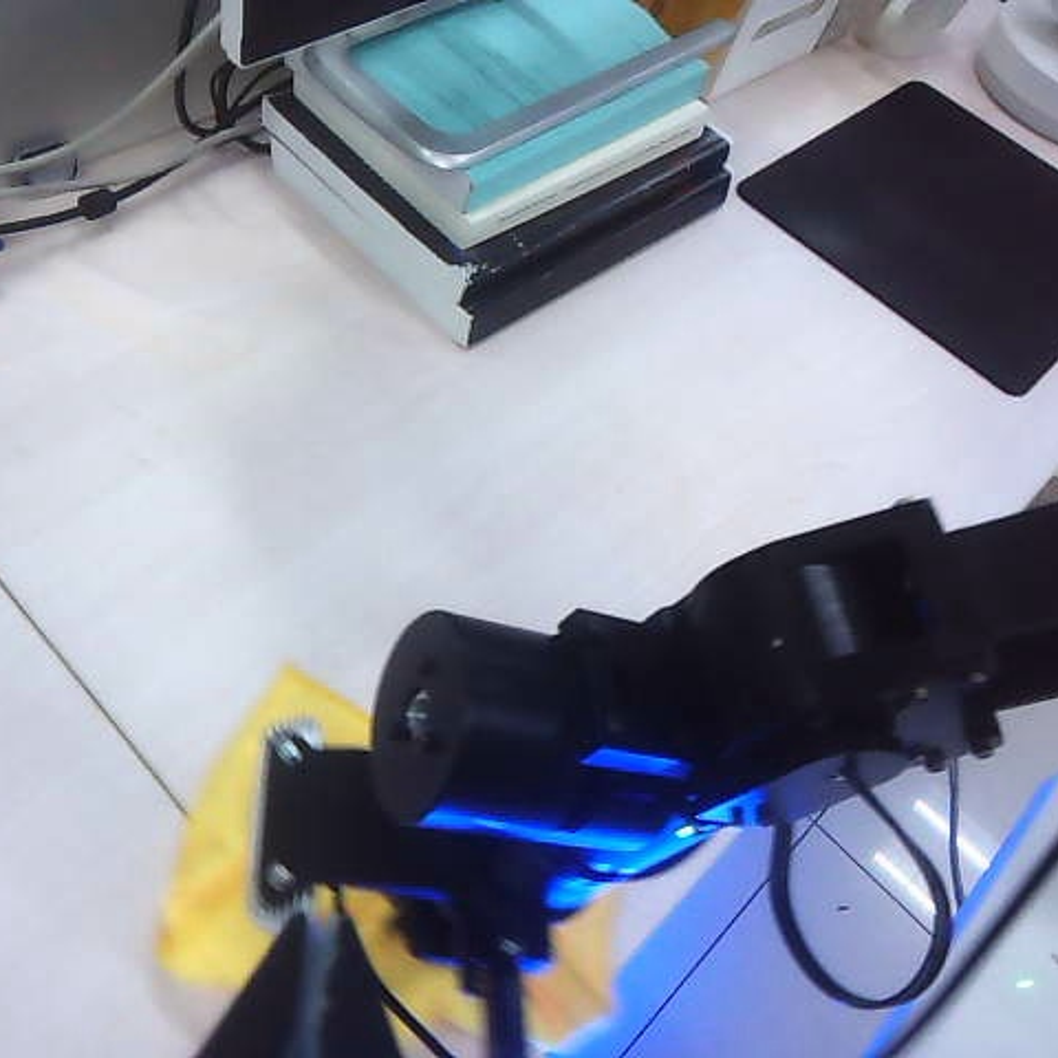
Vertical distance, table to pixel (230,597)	0.0 centimeters.
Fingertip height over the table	37.3 centimeters.
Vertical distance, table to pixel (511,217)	5.6 centimeters.
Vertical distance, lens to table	47.3 centimeters.
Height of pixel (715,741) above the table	23.2 centimeters.
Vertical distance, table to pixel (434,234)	4.9 centimeters.
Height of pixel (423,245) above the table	4.7 centimeters.
